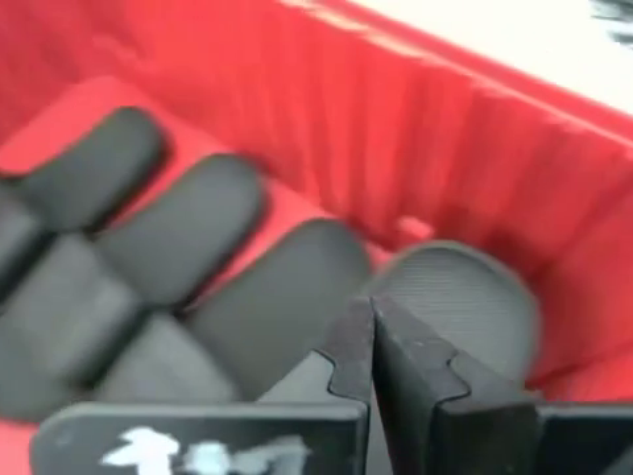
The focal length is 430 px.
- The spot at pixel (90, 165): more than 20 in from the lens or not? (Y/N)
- N
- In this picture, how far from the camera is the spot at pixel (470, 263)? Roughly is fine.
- approx. 8 in
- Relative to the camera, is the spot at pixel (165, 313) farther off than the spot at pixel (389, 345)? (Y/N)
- Y
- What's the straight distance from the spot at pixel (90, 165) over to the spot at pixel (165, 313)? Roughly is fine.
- approx. 7 in
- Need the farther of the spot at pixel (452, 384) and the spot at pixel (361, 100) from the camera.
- the spot at pixel (361, 100)
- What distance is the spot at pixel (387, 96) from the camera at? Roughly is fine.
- approx. 9 in
